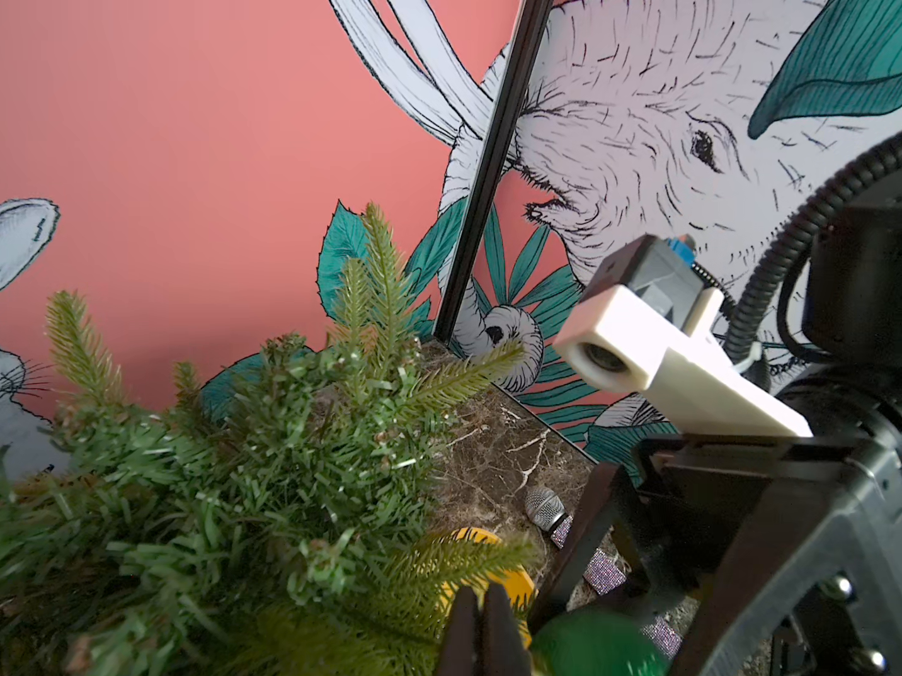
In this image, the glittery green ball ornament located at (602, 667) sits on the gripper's right.
